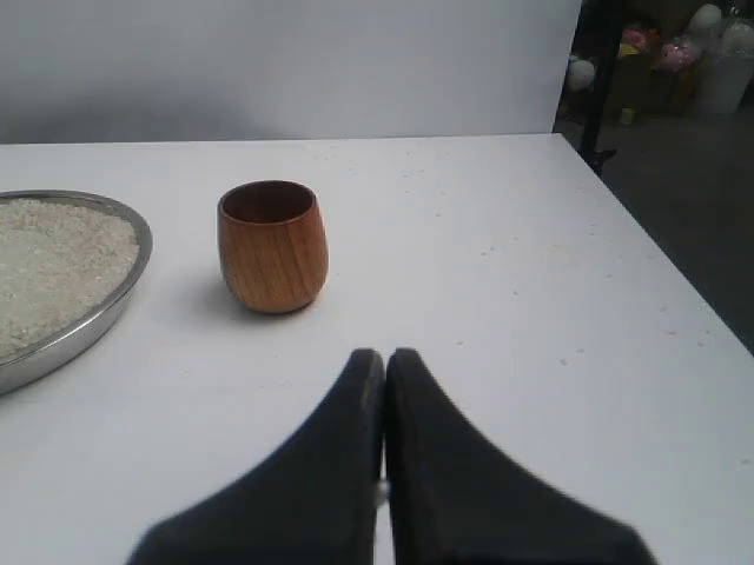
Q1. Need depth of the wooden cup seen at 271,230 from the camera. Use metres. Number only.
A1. 0.37

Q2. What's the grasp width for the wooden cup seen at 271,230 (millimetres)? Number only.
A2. 73

